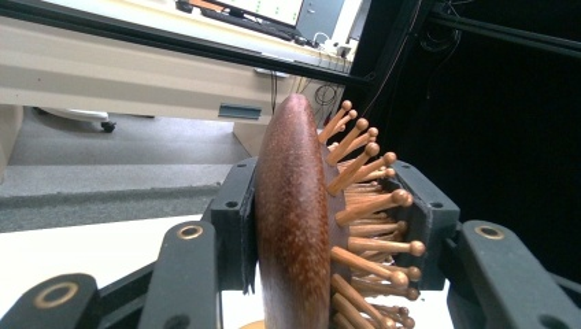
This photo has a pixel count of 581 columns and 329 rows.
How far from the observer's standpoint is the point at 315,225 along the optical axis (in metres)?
0.070

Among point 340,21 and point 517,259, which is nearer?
point 517,259

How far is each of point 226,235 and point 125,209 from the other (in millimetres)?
1302

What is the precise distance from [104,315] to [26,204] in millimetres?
1369

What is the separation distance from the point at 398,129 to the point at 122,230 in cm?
131.7

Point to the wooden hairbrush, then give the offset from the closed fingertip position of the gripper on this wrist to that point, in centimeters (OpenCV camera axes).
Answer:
(295, 226), offset (-0.9, 0.7, -4.4)

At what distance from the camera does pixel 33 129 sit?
143.9cm

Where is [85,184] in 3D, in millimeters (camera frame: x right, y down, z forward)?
(-861, 82, 1238)

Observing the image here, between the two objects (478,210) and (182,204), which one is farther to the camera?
(182,204)

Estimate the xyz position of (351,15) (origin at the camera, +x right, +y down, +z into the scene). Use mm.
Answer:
(907, -2240, 4451)

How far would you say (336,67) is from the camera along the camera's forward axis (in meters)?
1.515

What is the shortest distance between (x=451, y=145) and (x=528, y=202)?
1.118 feet

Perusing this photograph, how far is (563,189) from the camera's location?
92.9 centimetres

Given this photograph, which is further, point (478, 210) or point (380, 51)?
point (380, 51)

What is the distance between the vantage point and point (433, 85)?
1303mm

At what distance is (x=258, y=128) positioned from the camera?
5.833 ft

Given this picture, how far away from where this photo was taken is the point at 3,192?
3.545ft

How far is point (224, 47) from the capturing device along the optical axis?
946 mm
